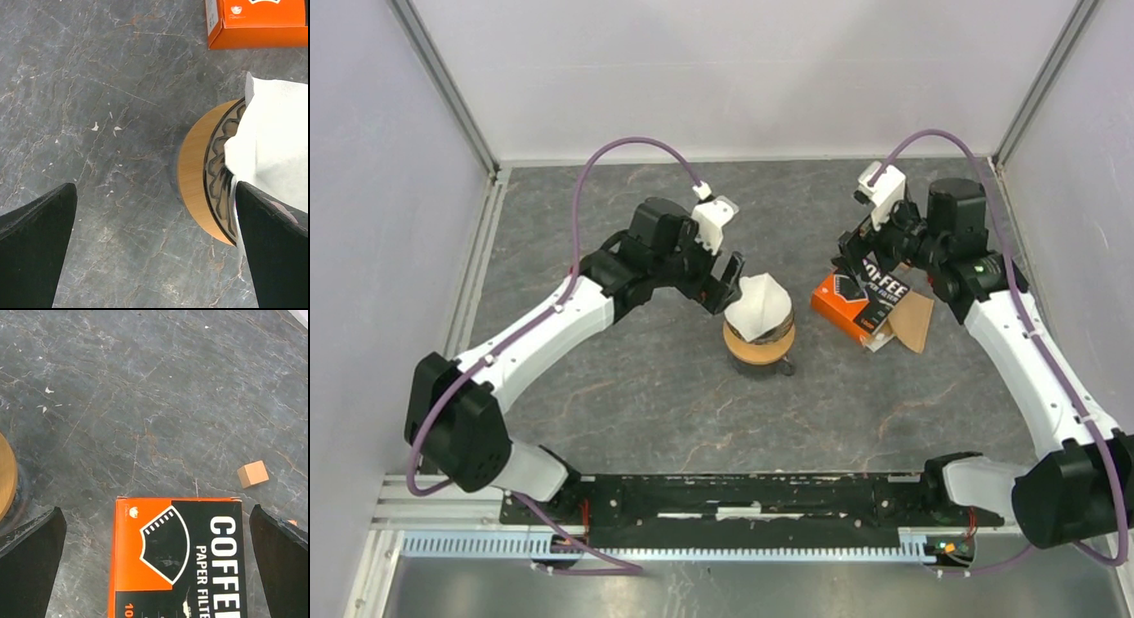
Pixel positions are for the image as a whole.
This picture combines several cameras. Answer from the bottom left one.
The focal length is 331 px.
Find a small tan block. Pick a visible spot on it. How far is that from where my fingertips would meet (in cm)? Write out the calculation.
Where the fingertips would meet: pixel (156, 515), depth ≈ 15.0 cm
Small tan block: pixel (253, 474), depth ≈ 39.3 cm
Ahead = object depth - fingertip depth = 39.3 - 15.0 = 24.3 cm
Right of the fingertips ≈ 11.2 cm
Down from the fingertips ≈ -2.1 cm
Distance = √(ahead² + right² + down²) = √(24.3² + 11.2² + (-2.1)²) = 26.8 cm
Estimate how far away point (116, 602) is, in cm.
30.9
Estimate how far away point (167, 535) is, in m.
0.329
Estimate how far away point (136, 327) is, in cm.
44.2
